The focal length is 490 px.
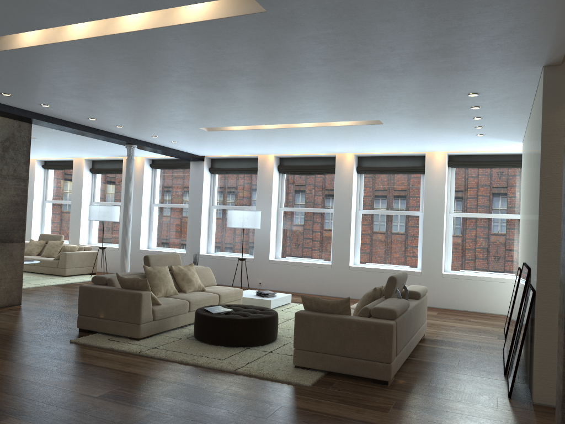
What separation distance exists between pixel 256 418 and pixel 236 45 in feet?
10.00

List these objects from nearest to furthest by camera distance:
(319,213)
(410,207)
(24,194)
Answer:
(24,194) → (410,207) → (319,213)

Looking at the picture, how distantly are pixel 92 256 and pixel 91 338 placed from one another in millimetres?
6775

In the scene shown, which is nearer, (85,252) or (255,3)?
(255,3)

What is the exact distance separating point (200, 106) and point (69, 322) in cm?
345

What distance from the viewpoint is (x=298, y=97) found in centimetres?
586

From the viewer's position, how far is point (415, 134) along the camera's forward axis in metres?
7.77

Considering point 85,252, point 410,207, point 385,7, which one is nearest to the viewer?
point 385,7

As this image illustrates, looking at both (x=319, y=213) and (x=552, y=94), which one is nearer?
(x=552, y=94)

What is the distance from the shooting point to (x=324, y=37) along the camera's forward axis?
3.94 meters

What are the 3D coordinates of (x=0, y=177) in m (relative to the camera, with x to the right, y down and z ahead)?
(-4.26, -0.52, 7.39)

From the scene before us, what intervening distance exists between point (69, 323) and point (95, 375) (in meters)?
2.38

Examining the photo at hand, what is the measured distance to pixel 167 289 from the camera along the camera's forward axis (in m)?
6.86

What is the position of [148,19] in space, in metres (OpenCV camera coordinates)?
(-1.08, -1.56, 3.95)

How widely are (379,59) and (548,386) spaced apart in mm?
3237

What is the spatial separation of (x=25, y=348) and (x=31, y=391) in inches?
57.5

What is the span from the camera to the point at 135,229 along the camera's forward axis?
40.8 ft

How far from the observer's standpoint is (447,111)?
618 cm

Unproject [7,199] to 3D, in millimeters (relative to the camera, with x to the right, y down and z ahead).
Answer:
(-4221, -191, 7510)

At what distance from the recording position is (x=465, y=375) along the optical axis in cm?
506

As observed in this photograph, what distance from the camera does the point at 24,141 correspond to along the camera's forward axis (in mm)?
7735

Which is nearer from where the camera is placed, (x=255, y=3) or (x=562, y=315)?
(x=562, y=315)

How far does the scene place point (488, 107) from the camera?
19.4 ft
